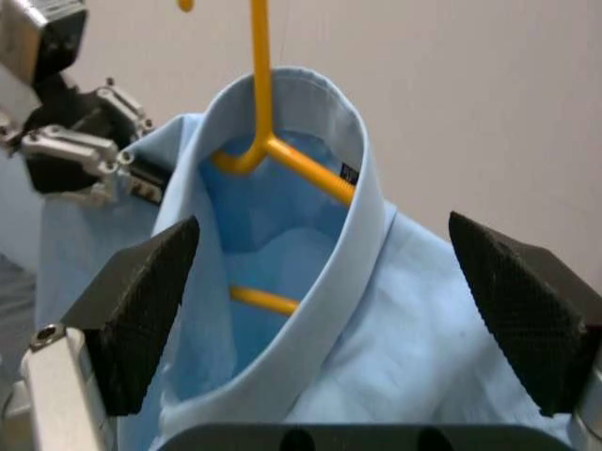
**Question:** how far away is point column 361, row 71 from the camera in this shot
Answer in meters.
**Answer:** 0.67 meters

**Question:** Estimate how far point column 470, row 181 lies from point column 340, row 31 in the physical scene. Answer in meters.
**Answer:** 0.37 meters

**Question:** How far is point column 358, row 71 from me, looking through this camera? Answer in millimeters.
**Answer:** 672 millimeters

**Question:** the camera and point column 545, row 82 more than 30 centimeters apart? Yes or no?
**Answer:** Yes

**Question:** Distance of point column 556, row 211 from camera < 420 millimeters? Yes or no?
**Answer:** No

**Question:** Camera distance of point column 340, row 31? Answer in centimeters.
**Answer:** 67 centimeters

